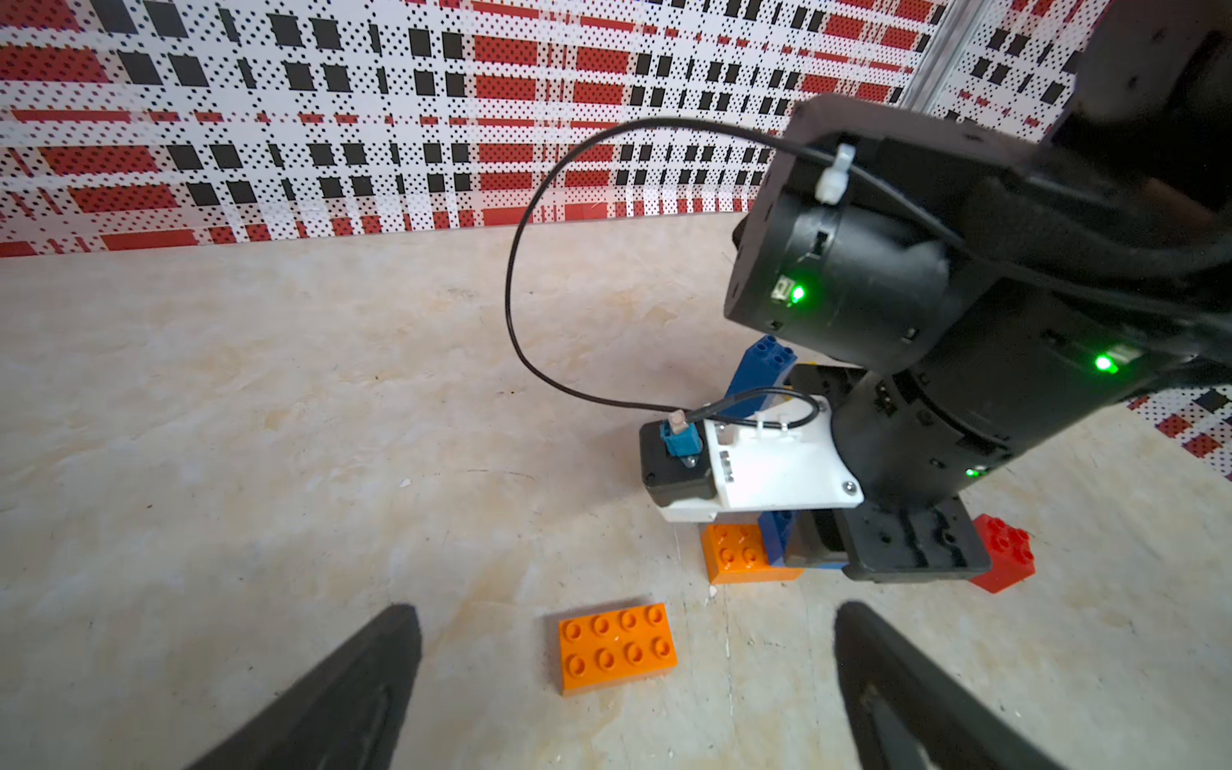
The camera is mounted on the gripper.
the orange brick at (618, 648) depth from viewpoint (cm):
24
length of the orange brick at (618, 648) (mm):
63
